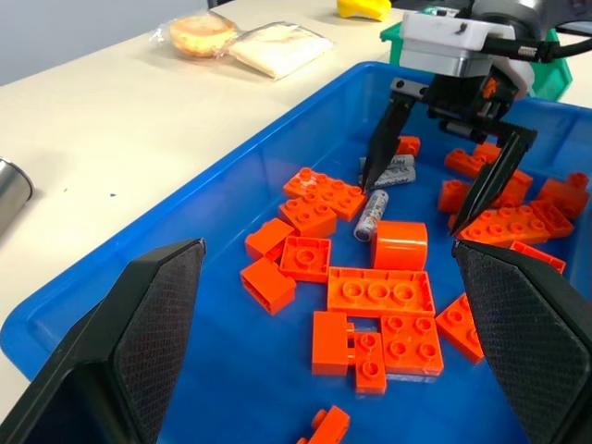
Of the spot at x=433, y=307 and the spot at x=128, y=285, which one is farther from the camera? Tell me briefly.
It would be the spot at x=433, y=307.
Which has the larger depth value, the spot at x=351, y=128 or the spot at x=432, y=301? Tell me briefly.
The spot at x=351, y=128 is farther.
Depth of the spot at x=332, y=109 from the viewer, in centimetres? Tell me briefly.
It's roughly 31.6 cm from the lens.
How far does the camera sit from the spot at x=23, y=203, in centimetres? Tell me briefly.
It's 29.4 cm away.
